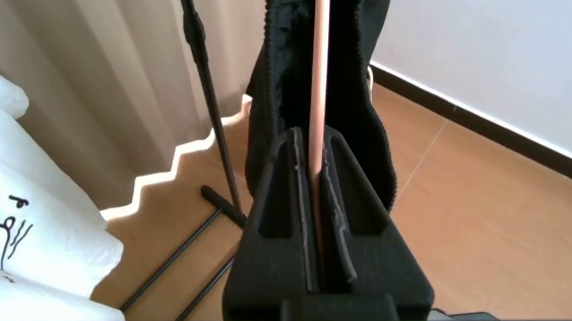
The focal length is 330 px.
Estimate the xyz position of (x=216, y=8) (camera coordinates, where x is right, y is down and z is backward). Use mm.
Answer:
(-237, -522, -1112)

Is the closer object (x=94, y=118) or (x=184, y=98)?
(x=94, y=118)

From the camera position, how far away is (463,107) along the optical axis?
1367mm

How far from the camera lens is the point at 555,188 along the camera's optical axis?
1289mm

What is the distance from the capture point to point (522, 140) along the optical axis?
1.322m

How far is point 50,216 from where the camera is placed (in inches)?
22.77

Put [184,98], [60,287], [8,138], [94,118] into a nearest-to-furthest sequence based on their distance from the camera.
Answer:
[8,138]
[60,287]
[94,118]
[184,98]

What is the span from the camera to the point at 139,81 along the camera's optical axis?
1.022 meters

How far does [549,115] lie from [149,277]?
1526mm

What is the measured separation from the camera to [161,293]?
3.485ft

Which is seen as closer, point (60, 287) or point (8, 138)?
point (8, 138)

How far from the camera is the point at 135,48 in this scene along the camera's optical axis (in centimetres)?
94.5

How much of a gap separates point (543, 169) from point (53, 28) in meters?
1.738

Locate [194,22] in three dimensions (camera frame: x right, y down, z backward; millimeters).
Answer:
(-151, -227, -534)

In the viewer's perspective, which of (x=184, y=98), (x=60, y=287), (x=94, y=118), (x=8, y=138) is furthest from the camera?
(x=184, y=98)

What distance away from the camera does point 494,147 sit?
1.413m

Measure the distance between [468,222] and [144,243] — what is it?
1.178 m

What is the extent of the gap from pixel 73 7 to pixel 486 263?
1.428 meters

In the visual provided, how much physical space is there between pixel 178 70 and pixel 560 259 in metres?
1.463

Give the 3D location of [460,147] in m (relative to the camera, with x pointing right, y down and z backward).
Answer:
(0.755, -0.054, -1.417)

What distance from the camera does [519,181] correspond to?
1.314m

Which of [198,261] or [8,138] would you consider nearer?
[8,138]

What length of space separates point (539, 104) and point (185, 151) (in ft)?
4.534
